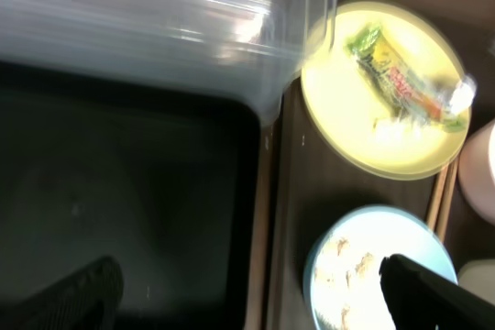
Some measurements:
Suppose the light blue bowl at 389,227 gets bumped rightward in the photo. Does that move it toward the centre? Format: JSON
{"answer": "no"}
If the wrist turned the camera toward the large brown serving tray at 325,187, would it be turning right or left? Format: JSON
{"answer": "right"}
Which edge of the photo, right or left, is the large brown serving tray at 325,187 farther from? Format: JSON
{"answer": "left"}
